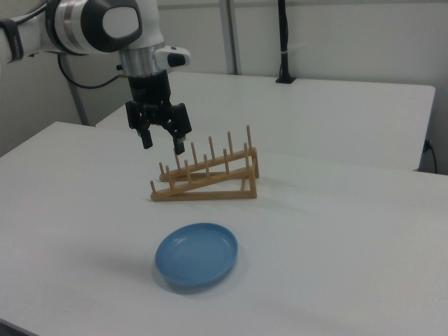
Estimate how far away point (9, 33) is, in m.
0.665
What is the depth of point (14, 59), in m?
0.682
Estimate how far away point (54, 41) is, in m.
0.720
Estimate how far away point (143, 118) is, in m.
0.855
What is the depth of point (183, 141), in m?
0.846
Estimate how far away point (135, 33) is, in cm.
71.5
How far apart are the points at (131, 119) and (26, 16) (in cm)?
27.1
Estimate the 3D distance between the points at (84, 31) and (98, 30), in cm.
2.1
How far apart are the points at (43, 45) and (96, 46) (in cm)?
11.3
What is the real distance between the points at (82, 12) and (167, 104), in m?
0.231
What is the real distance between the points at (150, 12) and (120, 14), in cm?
7.7
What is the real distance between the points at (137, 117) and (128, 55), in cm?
16.9
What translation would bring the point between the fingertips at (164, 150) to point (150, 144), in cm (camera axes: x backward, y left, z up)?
-2.5, 3.4, 1.3
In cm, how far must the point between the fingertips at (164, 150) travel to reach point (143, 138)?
5.2
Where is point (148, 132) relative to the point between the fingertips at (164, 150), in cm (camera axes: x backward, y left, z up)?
-1.6, 3.5, 3.8
